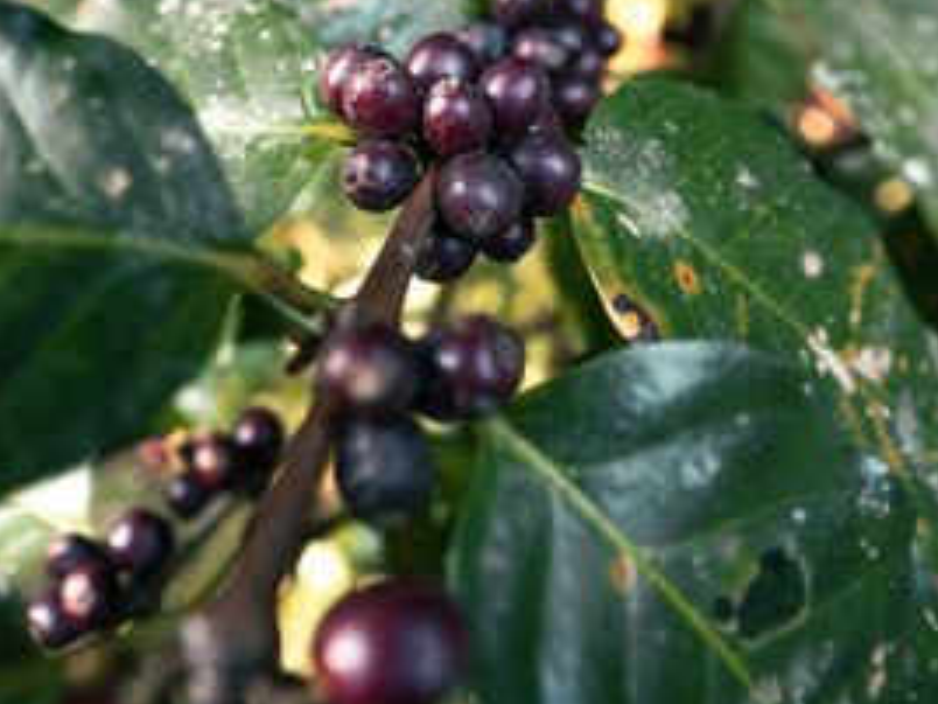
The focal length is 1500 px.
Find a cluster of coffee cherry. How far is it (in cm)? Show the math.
Position in the image: (474, 120)
Edges: (376, 211), (596, 5)
Apparent size = sqrt((596 - 376)^2 + (211 - 5)^2) = 301 px
Real size ≈ 3.7 cm
Depth = focal length * real size / apparent size = 1500 * 3.7 / 301 = 18.4 cm
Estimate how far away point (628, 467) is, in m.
0.155
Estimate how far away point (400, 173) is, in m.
0.182
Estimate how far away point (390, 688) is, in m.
0.123
